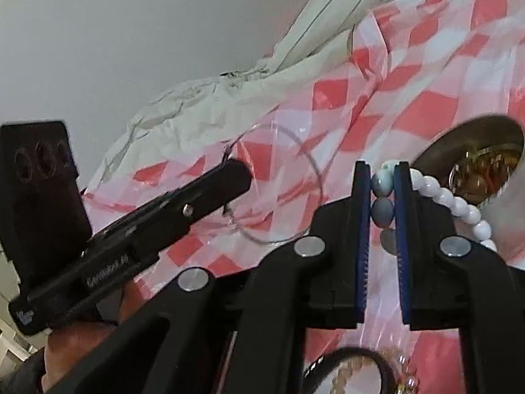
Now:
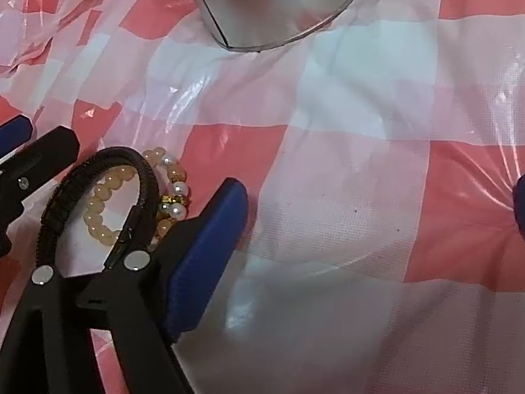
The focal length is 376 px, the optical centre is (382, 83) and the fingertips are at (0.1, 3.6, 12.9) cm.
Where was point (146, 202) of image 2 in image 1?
[386, 391]
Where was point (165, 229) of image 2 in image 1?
out of view
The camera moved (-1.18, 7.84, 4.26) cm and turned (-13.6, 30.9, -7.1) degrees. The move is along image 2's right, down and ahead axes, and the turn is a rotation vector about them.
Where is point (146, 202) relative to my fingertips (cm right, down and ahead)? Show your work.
Match in image 1: (386, 391)
Lens distortion: too large to triangulate
Depth by eye ~ 12.0 cm
Right of the camera ~ -9.2 cm
Down from the camera ~ 4.6 cm
From the fingertips = (right, down, depth) - fingertips = (-9.2, 4.6, 12.0) - (0.1, 3.6, 12.9) = (-9.3, 1.0, -0.9) cm
Would the fingertips close on that exact spot? no
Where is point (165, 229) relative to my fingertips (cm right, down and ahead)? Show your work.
Match in image 1: out of view, so can't triangulate
Depth by eye ~ 11.8 cm
Right of the camera ~ -8.3 cm
Down from the camera ~ 5.6 cm
From the fingertips = (right, down, depth) - fingertips = (-8.3, 5.6, 11.8) - (0.1, 3.6, 12.9) = (-8.4, 2.0, -1.1) cm
Would the fingertips close on that exact spot? no
